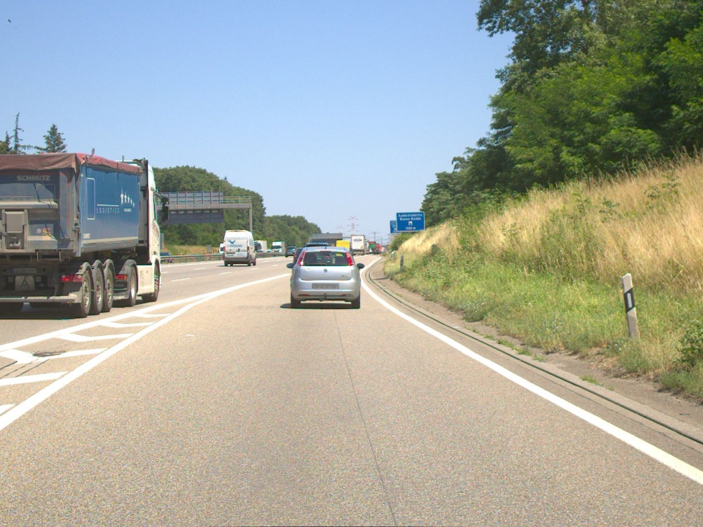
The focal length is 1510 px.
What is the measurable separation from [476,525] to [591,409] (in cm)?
551

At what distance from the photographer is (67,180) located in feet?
93.6

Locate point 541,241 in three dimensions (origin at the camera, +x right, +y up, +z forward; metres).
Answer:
(4.60, 0.52, 36.45)

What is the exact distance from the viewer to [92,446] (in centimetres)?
1088

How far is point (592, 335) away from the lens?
20.2m

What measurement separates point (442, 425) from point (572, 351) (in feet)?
26.0

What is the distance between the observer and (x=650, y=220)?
1051 inches

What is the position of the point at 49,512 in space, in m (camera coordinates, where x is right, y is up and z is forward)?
(-1.66, -1.36, 8.26)

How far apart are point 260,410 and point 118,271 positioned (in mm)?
20692

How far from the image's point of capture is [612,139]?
45730 mm

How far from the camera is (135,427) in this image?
38.9ft

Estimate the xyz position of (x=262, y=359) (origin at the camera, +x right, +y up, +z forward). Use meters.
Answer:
(-1.08, -1.16, 18.25)

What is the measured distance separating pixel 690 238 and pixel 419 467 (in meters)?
13.8

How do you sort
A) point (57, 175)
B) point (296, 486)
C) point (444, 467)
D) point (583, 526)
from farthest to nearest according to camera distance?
point (57, 175) → point (444, 467) → point (296, 486) → point (583, 526)

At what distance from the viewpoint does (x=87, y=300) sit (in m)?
29.8

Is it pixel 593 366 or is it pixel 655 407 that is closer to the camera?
pixel 655 407

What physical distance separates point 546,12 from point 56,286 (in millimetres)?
38839

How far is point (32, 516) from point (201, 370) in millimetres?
8526

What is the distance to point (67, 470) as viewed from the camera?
31.5ft

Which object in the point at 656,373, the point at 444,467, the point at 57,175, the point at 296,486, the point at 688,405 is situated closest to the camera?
the point at 296,486

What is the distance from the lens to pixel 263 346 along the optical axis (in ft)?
66.7

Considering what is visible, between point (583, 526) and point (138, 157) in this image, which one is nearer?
point (583, 526)

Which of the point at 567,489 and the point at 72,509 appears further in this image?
the point at 567,489
